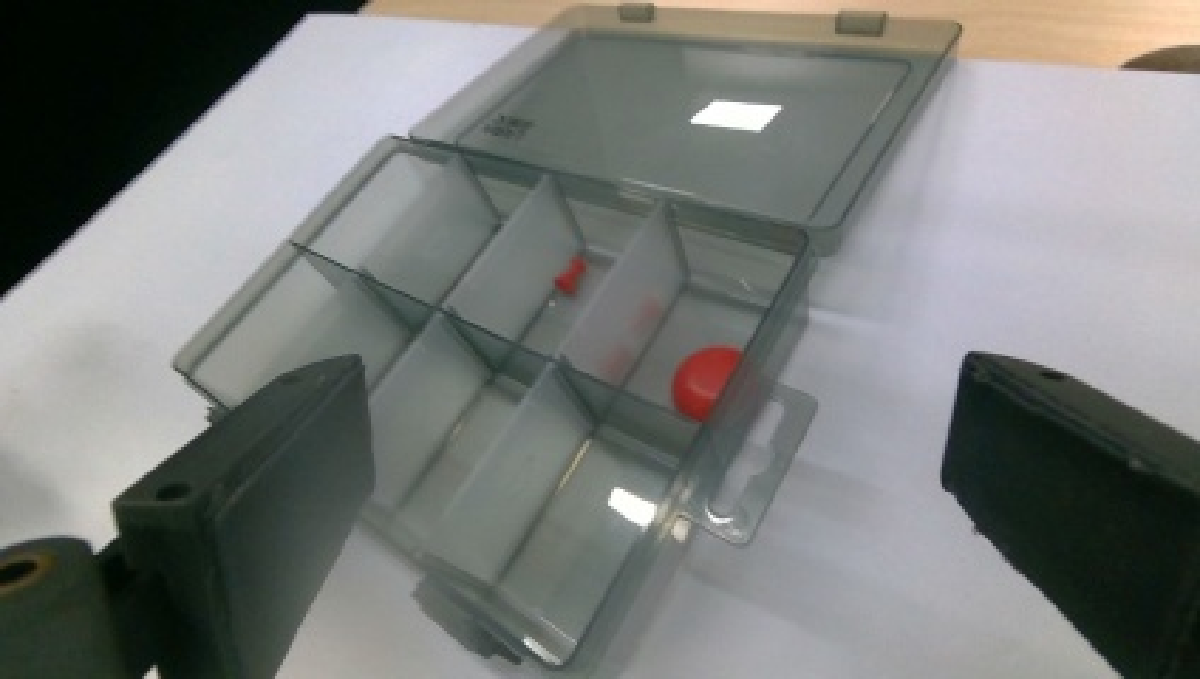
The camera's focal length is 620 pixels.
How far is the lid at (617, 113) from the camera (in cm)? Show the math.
True size ≈ 20.9 cm
Endpoints: (446, 107), (902, 123)
Size in pixels = √((902 − 446)² + (123 − 107)²) = 456 px
Depth = focal length × true size / size in pixels = 620 × 20.9 / 456 = 28.4 cm
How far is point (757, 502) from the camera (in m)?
0.14
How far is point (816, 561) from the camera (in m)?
0.16
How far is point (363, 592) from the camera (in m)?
0.20
